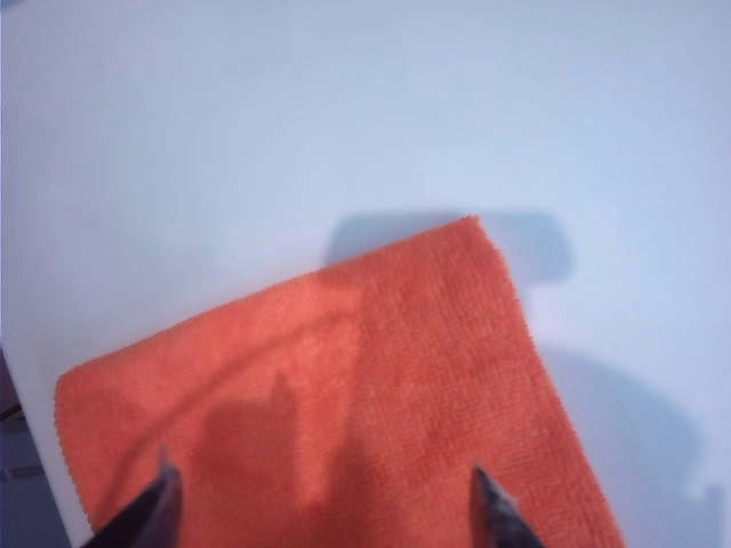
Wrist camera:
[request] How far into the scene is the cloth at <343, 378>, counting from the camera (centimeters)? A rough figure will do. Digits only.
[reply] 17
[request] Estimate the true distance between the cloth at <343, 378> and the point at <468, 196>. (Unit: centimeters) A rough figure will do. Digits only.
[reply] 8
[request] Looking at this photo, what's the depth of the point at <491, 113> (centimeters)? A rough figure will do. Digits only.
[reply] 20
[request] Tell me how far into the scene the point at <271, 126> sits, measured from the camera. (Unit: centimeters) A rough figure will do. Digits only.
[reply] 21
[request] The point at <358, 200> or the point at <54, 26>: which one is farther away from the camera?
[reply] point at <54, 26>
